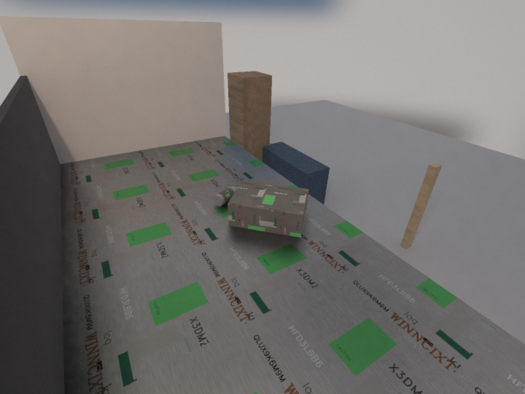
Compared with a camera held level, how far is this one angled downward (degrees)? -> 31 degrees
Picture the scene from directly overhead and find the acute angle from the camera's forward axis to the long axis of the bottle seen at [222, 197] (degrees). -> 34 degrees
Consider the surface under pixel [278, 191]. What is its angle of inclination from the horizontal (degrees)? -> 0 degrees
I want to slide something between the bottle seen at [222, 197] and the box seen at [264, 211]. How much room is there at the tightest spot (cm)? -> 3 cm
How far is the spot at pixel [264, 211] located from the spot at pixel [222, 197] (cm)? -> 21 cm
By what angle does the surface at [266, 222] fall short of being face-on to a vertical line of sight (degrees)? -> 90 degrees
